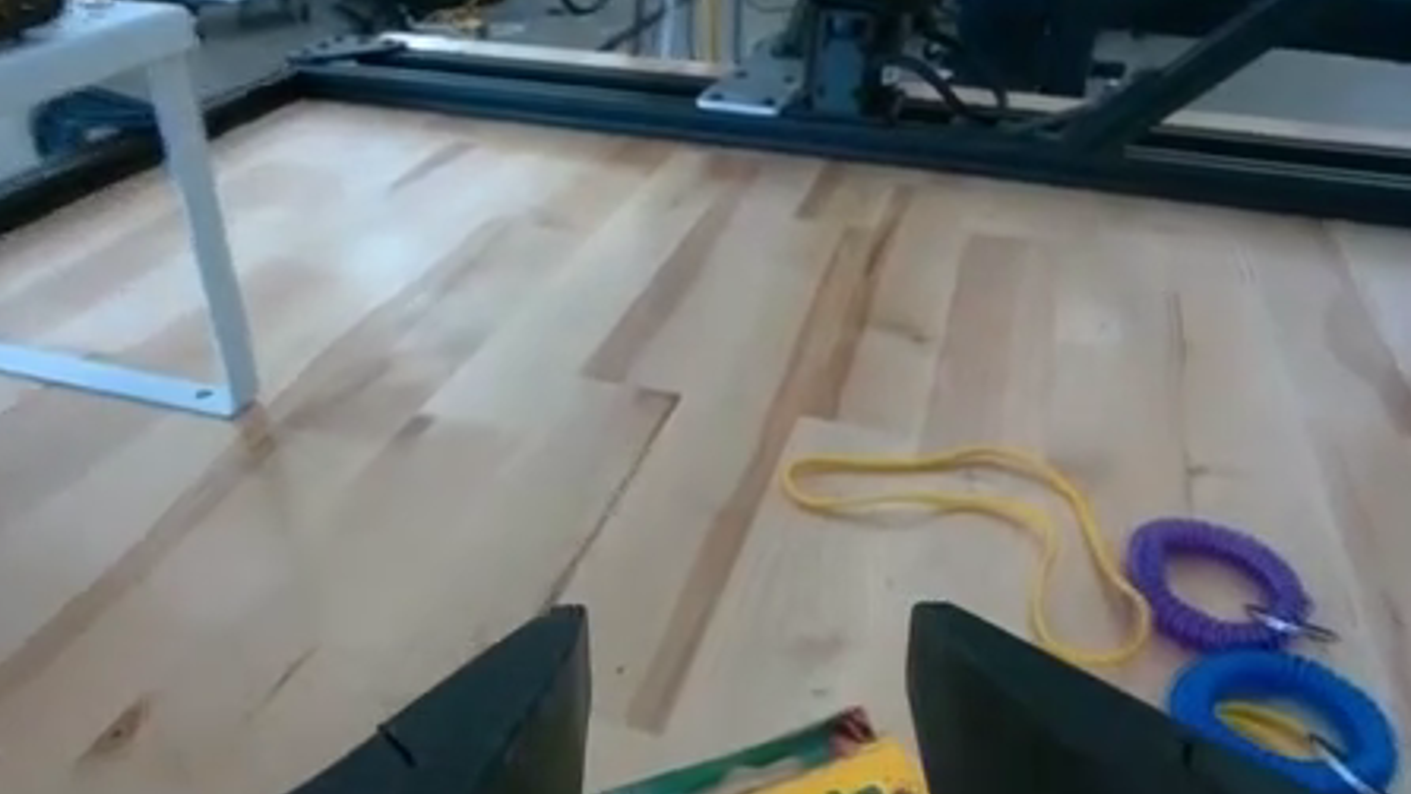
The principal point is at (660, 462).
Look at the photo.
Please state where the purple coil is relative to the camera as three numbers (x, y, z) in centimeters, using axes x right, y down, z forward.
(15.1, 2.2, 30.3)
